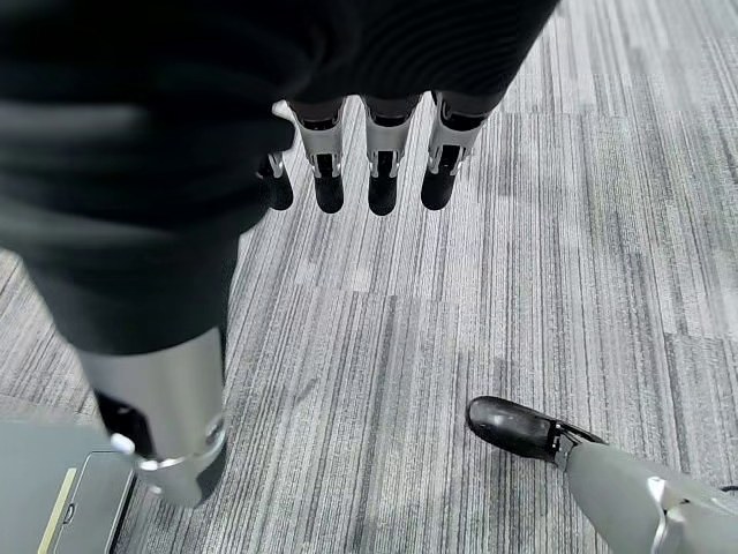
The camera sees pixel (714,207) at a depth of 636 millimeters.
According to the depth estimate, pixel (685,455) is 494 millimeters from the camera.
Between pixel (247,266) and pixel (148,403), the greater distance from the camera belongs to pixel (247,266).
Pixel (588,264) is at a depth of 617 millimeters.
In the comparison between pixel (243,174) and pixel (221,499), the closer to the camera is pixel (243,174).
